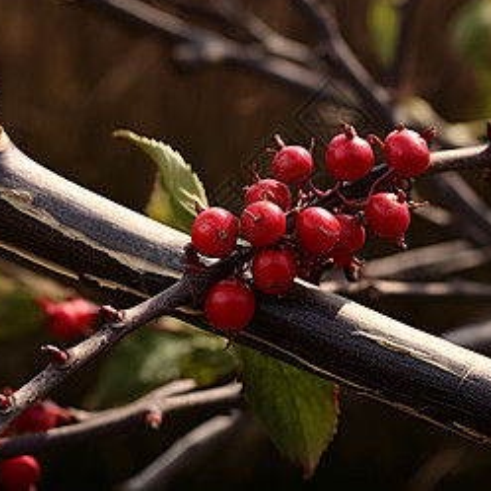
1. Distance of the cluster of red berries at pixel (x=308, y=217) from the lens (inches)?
Around 8.5 inches
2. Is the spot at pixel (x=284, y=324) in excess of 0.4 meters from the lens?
No
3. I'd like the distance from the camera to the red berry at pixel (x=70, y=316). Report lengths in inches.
Around 11.9 inches
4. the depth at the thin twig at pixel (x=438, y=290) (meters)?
Around 0.325 meters
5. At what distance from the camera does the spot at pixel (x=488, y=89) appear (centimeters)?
Around 44.5 centimeters
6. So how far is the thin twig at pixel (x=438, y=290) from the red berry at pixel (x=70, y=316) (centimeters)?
Around 9.1 centimeters
